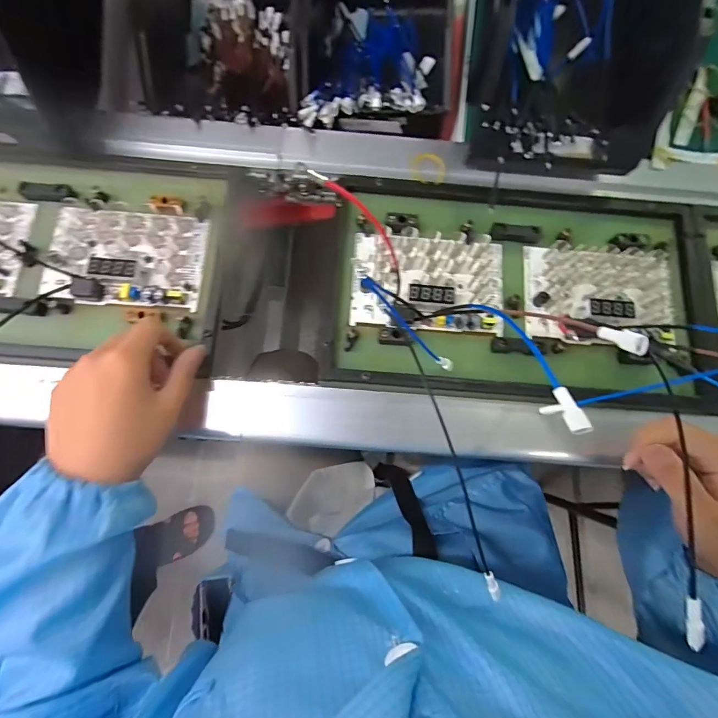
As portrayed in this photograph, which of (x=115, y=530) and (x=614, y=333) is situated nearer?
(x=614, y=333)

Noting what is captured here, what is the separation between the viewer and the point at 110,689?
0.260 meters

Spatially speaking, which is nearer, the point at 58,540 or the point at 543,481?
the point at 58,540

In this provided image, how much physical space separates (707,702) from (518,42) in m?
0.494

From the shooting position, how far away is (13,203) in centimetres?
36.7

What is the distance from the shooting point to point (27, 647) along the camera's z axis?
0.746 ft

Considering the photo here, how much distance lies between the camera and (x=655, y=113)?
326 millimetres

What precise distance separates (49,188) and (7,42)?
4.28 inches

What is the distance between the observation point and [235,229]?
72.3cm

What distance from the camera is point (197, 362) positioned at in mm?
309

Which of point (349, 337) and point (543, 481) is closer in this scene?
point (349, 337)

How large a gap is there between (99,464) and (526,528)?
0.457 m

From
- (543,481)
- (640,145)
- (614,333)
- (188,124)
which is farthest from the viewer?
(543,481)

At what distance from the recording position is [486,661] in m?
0.227

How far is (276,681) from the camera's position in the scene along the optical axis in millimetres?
203

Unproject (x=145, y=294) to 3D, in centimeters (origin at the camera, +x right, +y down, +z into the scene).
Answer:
(-18.0, -5.4, 33.9)

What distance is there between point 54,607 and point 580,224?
0.509m

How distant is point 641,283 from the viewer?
0.375m

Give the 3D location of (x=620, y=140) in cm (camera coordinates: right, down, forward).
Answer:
(22.7, -19.0, 34.9)

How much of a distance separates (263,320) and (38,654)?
60.3cm

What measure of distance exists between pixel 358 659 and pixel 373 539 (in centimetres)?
21.2

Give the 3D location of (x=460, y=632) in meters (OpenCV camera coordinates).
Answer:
(0.063, 0.169, 0.248)

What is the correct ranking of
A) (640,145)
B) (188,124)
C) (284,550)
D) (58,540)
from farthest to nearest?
(284,550)
(188,124)
(640,145)
(58,540)
